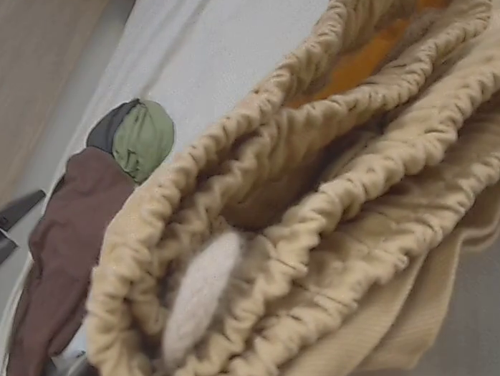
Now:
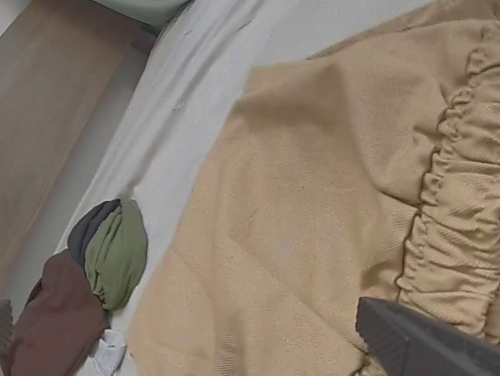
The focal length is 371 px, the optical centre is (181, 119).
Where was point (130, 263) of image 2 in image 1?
[162, 140]
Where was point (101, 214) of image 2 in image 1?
[122, 111]
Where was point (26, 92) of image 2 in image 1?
[24, 20]
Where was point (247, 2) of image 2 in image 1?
out of view
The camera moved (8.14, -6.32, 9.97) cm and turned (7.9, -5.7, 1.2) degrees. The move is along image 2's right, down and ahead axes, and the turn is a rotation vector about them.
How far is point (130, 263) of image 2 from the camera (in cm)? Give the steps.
Match in image 1: (162, 140)
Lens distortion: too large to triangulate
Depth: about 39.7 cm
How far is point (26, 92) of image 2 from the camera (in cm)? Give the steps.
Match in image 1: (24, 20)
Lens distortion: too large to triangulate
Depth: about 107.5 cm
